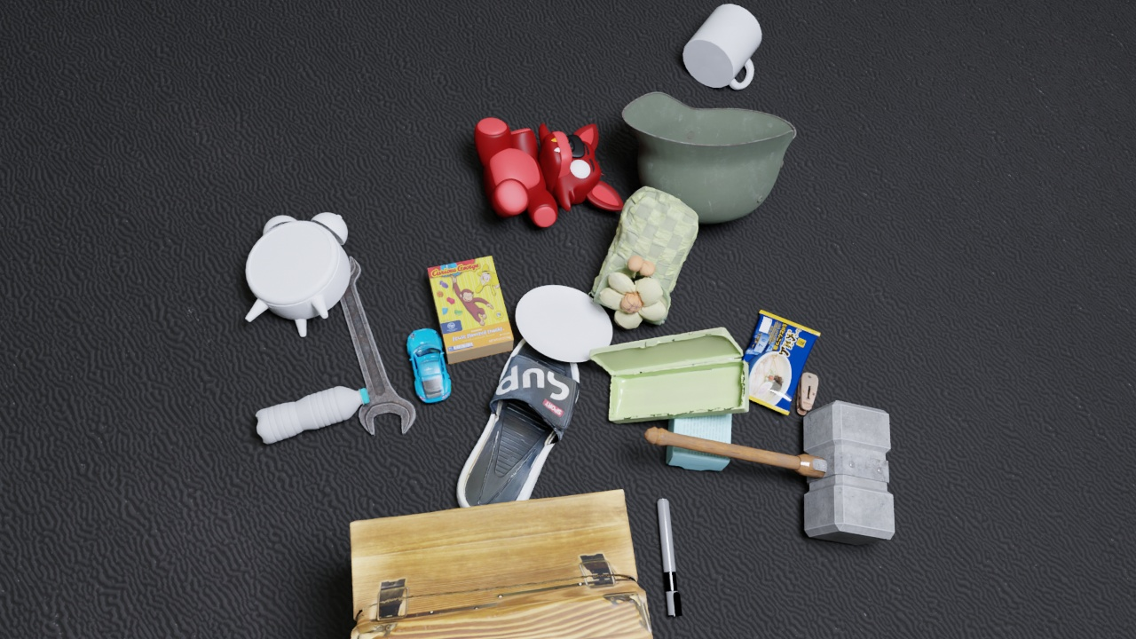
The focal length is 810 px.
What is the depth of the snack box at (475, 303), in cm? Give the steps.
Endpoints: (460, 261), (482, 357)
True size ~ 13.3 cm
Apparent size = sqrt((482 - 460)**2 + (357 - 261)**2) = 98 px
Depth = focal length * true size / apparent size = 810 * 13.3 / 98 = 109.9 cm
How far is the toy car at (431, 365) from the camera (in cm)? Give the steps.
Endpoints: (421, 328), (436, 402)
True size ~ 9.9 cm
Apparent size = sqrt((436 - 421)**2 + (402 - 328)**2) = 76 px
Depth = focal length * true size / apparent size = 810 * 9.9 / 76 = 105.5 cm
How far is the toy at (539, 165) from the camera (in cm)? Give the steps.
Endpoints: (486, 195), (620, 195)
True size ~ 18.9 cm
Apparent size = 620 - 486 = 134 px
Depth = focal length * true size / apparent size = 810 * 18.9 / 134 = 114.2 cm
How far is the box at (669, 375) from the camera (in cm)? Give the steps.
Endpoints: (591, 359), (739, 346)
True size ~ 18.7 cm
Apparent size = sqrt((739 - 591)**2 + (359 - 346)**2) = 149 px
Depth = focal length * true size / apparent size = 810 * 18.7 / 149 = 101.7 cm
